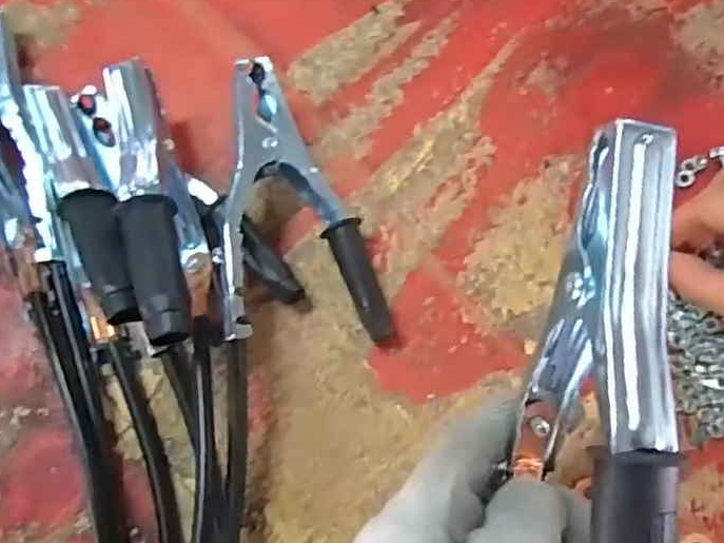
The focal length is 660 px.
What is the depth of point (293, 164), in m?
0.302
